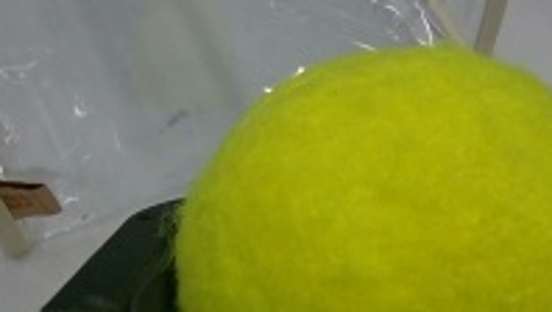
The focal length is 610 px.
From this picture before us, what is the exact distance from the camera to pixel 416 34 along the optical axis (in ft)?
1.100

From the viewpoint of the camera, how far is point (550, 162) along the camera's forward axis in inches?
2.83

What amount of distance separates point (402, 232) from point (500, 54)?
0.291 metres

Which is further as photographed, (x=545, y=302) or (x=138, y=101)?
(x=138, y=101)

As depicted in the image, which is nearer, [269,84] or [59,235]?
[59,235]

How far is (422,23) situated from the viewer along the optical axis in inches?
13.36

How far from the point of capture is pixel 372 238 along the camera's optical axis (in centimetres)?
6.8

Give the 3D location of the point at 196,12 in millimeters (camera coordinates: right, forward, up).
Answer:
(-41, 339, 76)

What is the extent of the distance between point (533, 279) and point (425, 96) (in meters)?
0.027

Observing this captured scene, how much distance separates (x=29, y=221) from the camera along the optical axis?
28.1 centimetres

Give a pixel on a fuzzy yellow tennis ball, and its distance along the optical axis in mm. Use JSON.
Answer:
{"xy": [414, 288], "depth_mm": 65}

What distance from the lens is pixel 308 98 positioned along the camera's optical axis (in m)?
0.081

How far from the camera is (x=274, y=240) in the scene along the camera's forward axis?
0.237ft

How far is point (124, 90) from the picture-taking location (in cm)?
31.4

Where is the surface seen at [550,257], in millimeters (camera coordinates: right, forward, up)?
(32, 66, -12)

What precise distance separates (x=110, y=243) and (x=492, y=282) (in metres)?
0.053

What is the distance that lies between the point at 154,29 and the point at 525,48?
0.202 meters

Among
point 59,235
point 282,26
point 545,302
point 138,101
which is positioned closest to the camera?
point 545,302
